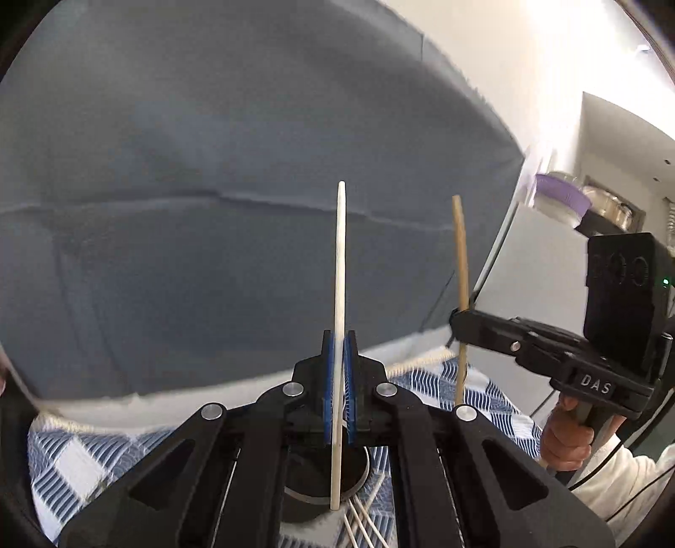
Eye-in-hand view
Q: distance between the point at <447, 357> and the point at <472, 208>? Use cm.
39.8 cm.
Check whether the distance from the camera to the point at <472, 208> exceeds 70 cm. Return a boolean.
False
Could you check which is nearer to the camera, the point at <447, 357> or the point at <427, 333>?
The point at <447, 357>.
